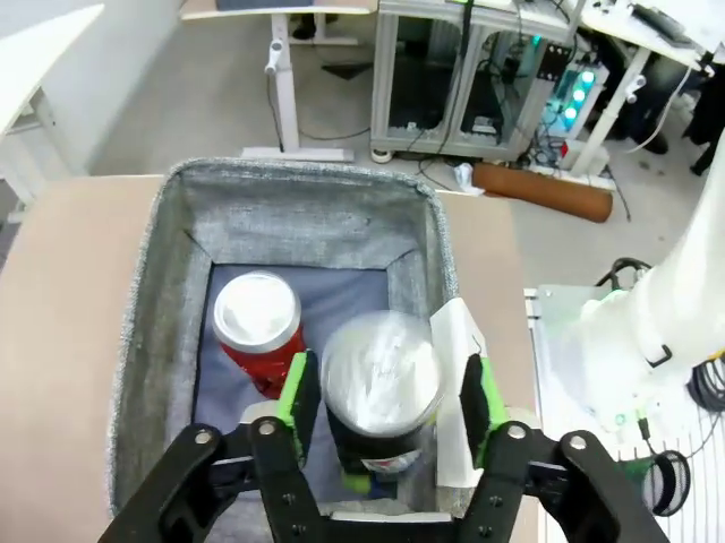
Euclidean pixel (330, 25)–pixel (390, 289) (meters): 2.4
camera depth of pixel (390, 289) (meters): 0.4
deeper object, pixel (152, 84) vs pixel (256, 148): pixel (152, 84)
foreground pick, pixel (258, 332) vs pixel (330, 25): pixel (258, 332)
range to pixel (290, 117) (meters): 1.4
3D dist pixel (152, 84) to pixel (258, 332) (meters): 2.3
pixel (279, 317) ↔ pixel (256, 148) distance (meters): 1.6
